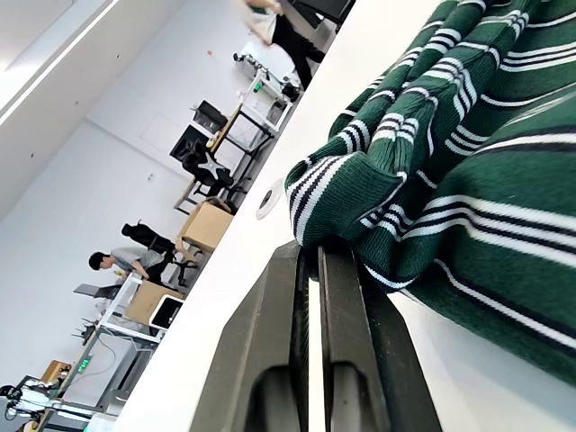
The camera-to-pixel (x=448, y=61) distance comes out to 0.115m.
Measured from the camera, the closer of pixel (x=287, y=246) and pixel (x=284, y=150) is pixel (x=287, y=246).
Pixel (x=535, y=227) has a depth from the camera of 0.070m.
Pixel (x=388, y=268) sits 0.083m from the camera.
